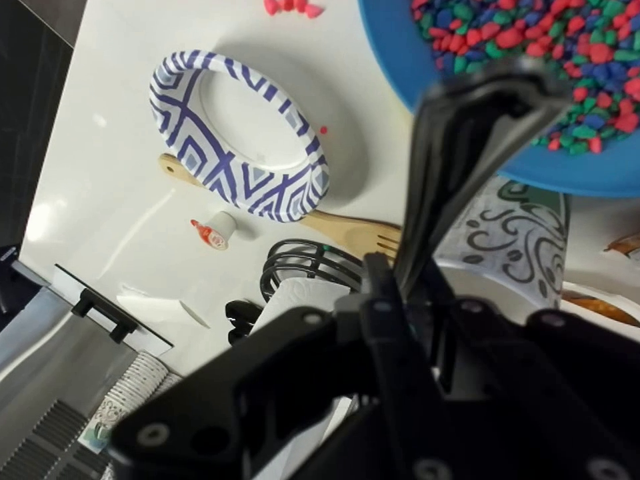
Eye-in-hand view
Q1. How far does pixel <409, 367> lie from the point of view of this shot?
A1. 3.8 inches.

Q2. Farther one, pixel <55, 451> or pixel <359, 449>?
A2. Pixel <55, 451>.

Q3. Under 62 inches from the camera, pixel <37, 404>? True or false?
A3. True.

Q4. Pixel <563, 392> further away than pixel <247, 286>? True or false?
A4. False.

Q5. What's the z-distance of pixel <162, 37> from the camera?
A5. 14.3 inches.

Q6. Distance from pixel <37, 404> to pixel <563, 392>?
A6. 51.9 inches.

